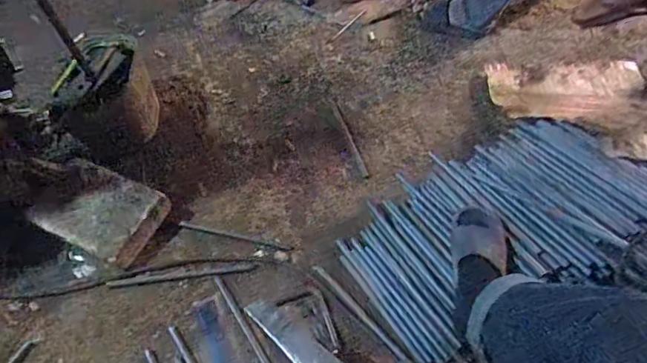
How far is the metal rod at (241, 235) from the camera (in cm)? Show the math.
Edge pixels: (178, 223), (292, 249)
Physical size ≈ 29.1 cm
Apparent size = sqrt((292 - 178)^2 + (249 - 223)^2) = 117 px
Focal length ≈ 460 px
Depth = focal length * physical size / apparent size = 460 * 29.1 / 117 = 114.4 cm
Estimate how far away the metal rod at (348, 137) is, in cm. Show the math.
Edge pixels: (331, 99), (366, 178)
Physical size ≈ 25.0 cm
Apparent size = sqrt((366 - 331)^2 + (178 - 99)^2) = 86 px
Depth = focal length * physical size / apparent size = 460 * 25.0 / 86 = 133.7 cm
